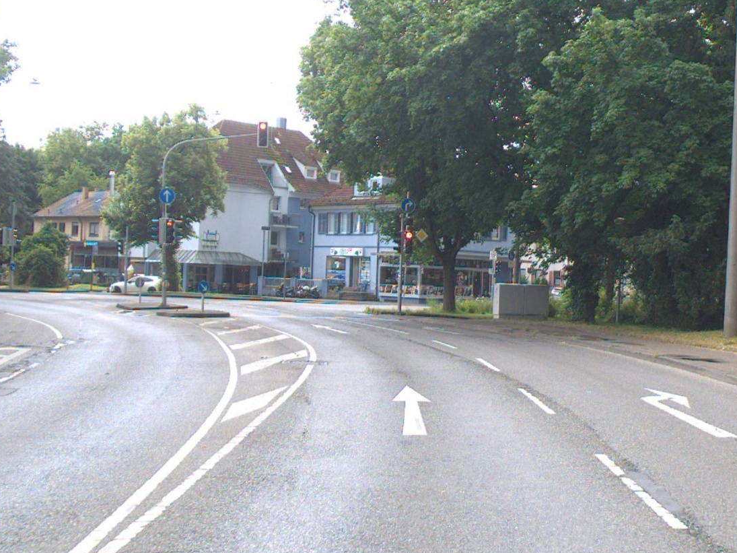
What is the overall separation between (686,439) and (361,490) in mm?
4018

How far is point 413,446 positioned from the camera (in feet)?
32.6

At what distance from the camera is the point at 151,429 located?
1113 cm

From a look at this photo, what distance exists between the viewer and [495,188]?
36316mm

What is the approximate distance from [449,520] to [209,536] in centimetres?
152

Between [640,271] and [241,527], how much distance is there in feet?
80.3

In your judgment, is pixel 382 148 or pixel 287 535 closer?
pixel 287 535

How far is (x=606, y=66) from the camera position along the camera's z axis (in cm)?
2638

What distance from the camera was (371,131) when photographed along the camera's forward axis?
34.3 m

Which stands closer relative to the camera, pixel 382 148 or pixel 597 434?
pixel 597 434

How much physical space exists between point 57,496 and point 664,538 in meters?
4.18

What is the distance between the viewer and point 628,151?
1071 inches

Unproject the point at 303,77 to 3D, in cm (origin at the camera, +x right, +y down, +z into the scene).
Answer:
(-242, -718, 4169)

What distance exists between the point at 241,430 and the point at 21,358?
34.3 ft

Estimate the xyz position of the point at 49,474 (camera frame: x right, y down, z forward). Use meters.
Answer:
(-2.45, 1.46, 8.70)

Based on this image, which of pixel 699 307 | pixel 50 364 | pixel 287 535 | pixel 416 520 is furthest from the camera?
pixel 699 307

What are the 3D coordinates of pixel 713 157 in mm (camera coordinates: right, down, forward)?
(8784, -2894, 27000)

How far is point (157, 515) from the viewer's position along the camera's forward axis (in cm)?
713

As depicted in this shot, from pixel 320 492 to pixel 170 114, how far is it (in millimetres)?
63991

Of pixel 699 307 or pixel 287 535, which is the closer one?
pixel 287 535

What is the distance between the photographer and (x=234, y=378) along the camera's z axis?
16.6 metres

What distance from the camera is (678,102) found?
26.6 metres

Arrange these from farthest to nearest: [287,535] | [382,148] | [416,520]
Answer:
1. [382,148]
2. [416,520]
3. [287,535]
